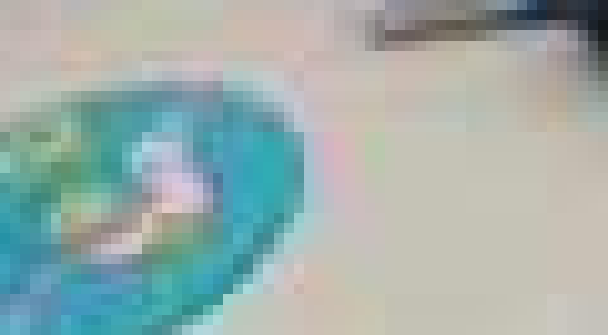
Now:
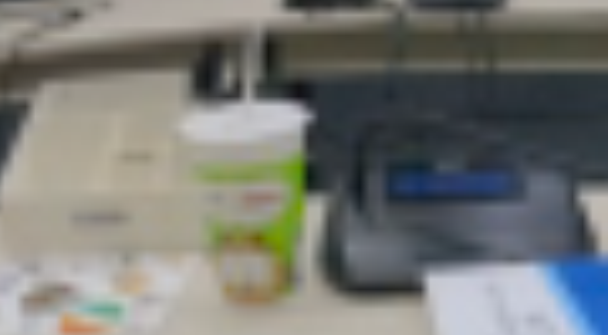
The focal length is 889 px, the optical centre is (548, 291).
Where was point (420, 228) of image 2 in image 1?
out of view
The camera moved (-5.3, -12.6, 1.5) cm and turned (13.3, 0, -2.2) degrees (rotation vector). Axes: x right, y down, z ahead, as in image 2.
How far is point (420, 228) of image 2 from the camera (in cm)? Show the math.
In image 1: out of view, so can't triangulate
Depth by eye ≈ 66.5 cm
